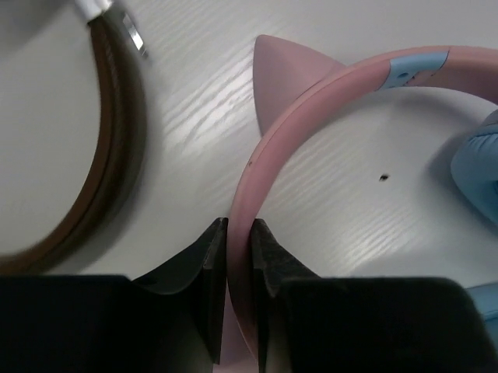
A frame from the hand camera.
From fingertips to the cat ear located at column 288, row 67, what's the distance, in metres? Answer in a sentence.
Measured from the fingertips, the cat ear located at column 288, row 67 is 0.078 m away.
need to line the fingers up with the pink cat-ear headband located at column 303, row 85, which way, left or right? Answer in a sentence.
In the photo, the pink cat-ear headband located at column 303, row 85 is found to the right of the gripper.
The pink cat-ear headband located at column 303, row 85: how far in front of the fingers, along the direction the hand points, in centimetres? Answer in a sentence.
Projected onto the approach axis, the distance from the fingertips to the pink cat-ear headband located at column 303, row 85 comes to 4.5 cm.
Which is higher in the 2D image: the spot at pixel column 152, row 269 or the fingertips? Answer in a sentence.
In the 2D image, the fingertips appear higher than the spot at pixel column 152, row 269.
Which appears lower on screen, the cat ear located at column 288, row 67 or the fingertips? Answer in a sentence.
The fingertips are lower in the photo.
